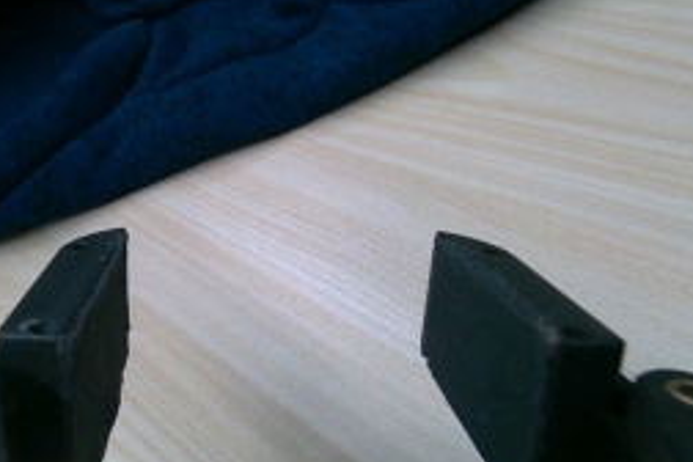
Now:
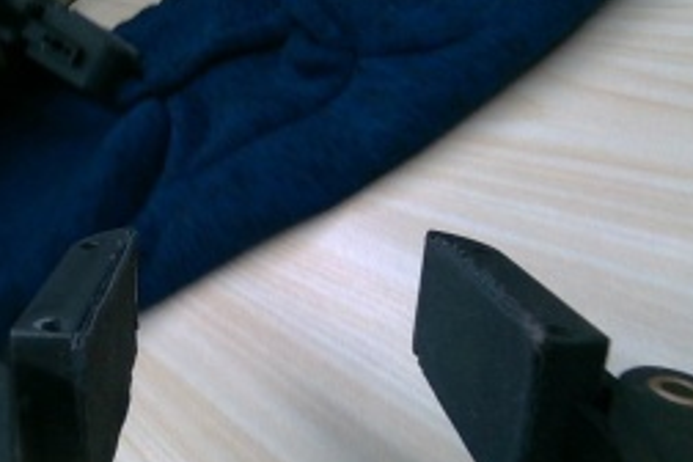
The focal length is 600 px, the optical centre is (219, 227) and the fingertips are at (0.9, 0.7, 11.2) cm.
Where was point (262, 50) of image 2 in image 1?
out of view
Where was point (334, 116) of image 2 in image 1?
[297, 53]
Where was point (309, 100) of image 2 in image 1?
[279, 36]
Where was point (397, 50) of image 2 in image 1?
out of view
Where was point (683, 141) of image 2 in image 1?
[629, 102]
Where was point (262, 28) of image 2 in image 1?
out of view
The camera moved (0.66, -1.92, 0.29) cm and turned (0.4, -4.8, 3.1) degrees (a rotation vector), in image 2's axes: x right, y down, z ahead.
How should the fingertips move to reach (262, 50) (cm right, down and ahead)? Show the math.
In image 1: out of view, so can't triangulate
Estimated depth: about 25.5 cm
Right of the camera = (x - centre x) * depth / focal length = (262 - 219) * 25.5 / 600 = 1.8 cm
Down from the camera = (y - centre y) * depth / focal length = (50 - 227) * 25.5 / 600 = -7.5 cm
From the fingertips = (right, down, depth) - fingertips = (1.8, -7.5, 25.5) - (0.9, 0.7, 11.2) = (0.9, -8.2, 14.3) cm
Between the fingers? no
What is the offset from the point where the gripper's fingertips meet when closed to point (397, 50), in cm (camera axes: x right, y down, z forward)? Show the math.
In image 1: out of view, so can't triangulate
Estimated depth: about 21.5 cm
Right of the camera = (x - centre x) * depth / focal length = (397 - 219) * 21.5 / 600 = 6.4 cm
Down from the camera = (y - centre y) * depth / focal length = (50 - 227) * 21.5 / 600 = -6.3 cm
From the fingertips = (right, down, depth) - fingertips = (6.4, -6.3, 21.5) - (0.9, 0.7, 11.2) = (5.5, -7.0, 10.3) cm
Between the fingers? no
